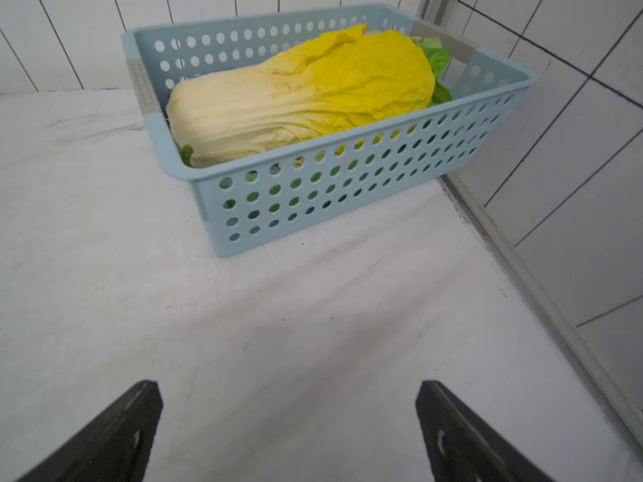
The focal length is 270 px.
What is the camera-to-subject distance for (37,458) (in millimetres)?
116

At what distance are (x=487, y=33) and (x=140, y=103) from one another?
0.38 m

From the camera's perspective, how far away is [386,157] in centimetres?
20.9

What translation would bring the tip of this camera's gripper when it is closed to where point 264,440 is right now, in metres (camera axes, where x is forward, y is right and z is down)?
(0.044, -0.019, 0.047)

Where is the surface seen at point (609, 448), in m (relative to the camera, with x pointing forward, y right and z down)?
(0.168, 0.154, 0.105)

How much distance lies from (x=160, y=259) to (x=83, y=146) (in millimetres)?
177

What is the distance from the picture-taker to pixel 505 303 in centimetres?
21.3

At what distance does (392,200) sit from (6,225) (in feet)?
1.06

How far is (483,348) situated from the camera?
0.623ft

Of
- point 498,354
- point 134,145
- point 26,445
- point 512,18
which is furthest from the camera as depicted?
point 512,18

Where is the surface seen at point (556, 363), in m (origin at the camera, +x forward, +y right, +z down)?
(0.193, 0.148, 0.073)

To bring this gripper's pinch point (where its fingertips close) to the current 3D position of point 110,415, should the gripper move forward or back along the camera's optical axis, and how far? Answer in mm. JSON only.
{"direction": "back", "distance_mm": 27}

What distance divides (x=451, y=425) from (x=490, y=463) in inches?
0.56

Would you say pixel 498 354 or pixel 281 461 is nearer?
pixel 281 461

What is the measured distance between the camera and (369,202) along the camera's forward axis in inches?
9.72

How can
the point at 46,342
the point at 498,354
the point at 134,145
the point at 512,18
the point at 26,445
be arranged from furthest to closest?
the point at 512,18 → the point at 134,145 → the point at 498,354 → the point at 46,342 → the point at 26,445

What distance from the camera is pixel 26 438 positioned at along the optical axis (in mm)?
119

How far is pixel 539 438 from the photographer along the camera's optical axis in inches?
6.46

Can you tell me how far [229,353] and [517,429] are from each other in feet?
0.55

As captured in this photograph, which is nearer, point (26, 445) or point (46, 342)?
point (26, 445)

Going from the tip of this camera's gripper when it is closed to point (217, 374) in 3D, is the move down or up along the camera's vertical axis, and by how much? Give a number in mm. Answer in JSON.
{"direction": "down", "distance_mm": 22}

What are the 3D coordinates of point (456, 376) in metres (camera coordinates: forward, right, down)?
(0.176, 0.080, 0.077)

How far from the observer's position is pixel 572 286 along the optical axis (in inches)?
11.61

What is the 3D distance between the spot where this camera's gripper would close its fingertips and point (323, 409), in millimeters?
69

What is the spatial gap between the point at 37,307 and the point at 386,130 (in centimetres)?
25.5

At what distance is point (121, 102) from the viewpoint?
0.31 meters
